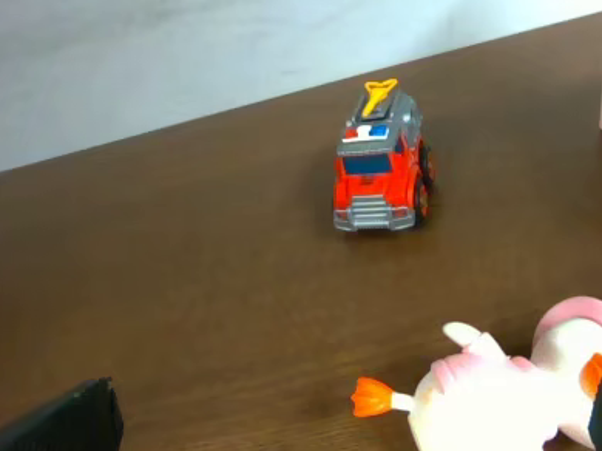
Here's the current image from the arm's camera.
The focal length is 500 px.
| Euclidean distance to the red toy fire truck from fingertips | 23.9 centimetres |
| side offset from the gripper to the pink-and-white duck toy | 5.2 centimetres right |
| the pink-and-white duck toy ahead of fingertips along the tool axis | 7.2 centimetres |
